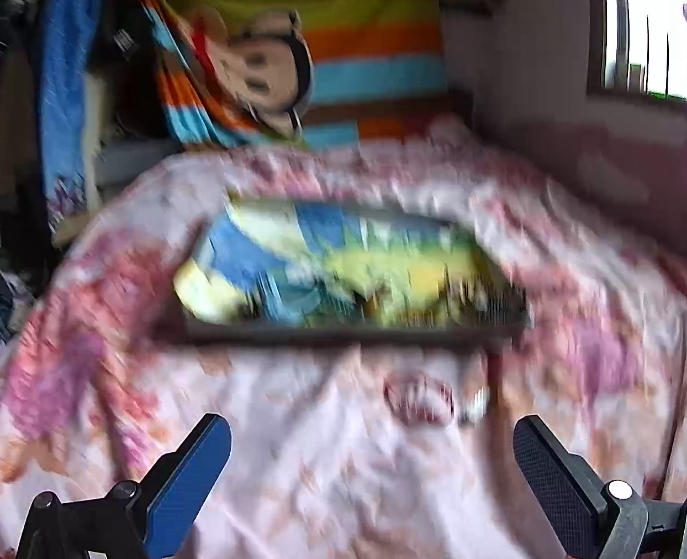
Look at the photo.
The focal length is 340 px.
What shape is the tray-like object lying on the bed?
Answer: It is roughly rectangular.
Can you tell me which is farther away, point 507,452 or point 356,329?
Answer: I'd go with point 356,329.
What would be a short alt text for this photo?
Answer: Robot gripper facing a bed with floral bedding
Give the 3D distance separating point 270,454 and point 368,462.
Answer: It comes to 6.7 cm.
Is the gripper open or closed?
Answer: The gripper is open, with its two fingers spread apart.
